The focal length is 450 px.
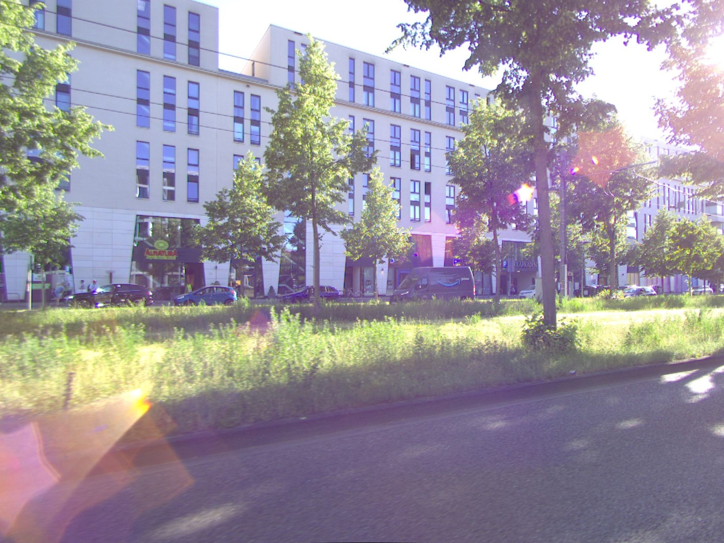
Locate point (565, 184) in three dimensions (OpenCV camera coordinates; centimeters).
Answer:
(1412, -582, 3070)

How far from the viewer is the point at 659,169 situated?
13003mm

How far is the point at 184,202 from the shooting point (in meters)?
38.9

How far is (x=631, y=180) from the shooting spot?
1121 inches

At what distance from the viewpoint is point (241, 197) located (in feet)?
89.0

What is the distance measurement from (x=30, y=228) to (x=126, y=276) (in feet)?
47.0

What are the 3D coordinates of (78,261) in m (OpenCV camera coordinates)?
(-22.06, -0.72, 35.13)

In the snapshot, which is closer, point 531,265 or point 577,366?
point 577,366

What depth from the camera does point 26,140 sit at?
15064 mm

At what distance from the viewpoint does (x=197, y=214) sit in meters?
39.4

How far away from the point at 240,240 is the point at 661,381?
24.9m

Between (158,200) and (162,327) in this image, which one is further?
(158,200)

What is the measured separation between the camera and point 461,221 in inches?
902

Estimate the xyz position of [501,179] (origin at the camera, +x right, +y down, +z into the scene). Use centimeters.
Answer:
(644, -409, 2048)

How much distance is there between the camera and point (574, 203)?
2697cm

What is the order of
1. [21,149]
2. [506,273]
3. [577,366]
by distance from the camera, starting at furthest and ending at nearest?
1. [506,273]
2. [21,149]
3. [577,366]

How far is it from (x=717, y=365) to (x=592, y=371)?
10.5 feet

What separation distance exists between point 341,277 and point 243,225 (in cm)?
1859

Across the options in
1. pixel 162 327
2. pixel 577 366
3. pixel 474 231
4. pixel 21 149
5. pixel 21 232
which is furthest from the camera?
pixel 474 231

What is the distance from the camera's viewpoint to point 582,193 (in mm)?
27614

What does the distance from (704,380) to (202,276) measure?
43.9 meters

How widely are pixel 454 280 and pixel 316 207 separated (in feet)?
48.6

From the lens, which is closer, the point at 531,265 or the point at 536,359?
the point at 536,359
